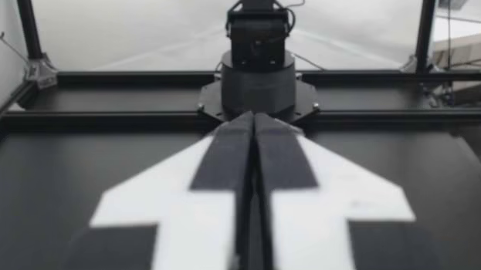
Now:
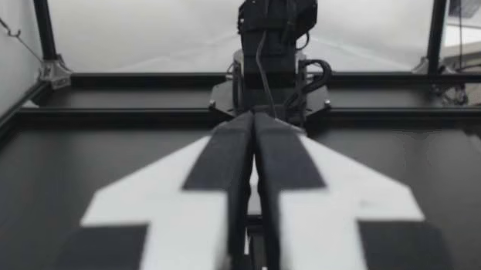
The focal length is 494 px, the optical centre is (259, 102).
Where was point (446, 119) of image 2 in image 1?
[434, 121]
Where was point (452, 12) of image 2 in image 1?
[441, 3]
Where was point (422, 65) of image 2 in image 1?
[411, 63]
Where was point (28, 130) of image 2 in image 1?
[15, 135]
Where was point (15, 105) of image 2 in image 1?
[2, 108]
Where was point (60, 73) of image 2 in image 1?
[46, 72]
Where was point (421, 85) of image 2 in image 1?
[409, 83]
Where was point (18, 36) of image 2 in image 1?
[1, 38]
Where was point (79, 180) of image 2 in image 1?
[68, 190]
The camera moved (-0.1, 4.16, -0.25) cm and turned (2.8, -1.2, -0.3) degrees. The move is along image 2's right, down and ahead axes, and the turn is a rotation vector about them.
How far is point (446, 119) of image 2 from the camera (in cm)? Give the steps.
In image 1: (434, 121)
Lens distortion: small
With the camera's turn undone = (434, 121) rotated by (-2.8, 1.2, 0.3) degrees = (446, 146)
Disparity in y = 146 - 119 = 27 px
Pixels from centre = 146 - 102 = 44 px
Depth = (focal length × move down - pixels from centre × move ahead) / disparity = (494 × 4.16 - 44 × (-0.25)) / 27 = (2055.04 - (-11)) / 27 = 2066.04 / 27 = 76.5 cm
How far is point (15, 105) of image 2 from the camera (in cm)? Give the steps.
In image 1: (2, 108)
Lens distortion: small
With the camera's turn undone = (2, 108) rotated by (-2.8, 1.2, 0.3) degrees = (14, 131)
Disparity in y = 131 - 105 = 26 px
Pixels from centre = 131 - 102 = 29 px
Depth = (focal length × move down - pixels from centre × move ahead) / disparity = (494 × 4.16 - 29 × (-0.25)) / 26 = (2055.04 - (-7.25)) / 26 = 2062.29 / 26 = 79.3 cm
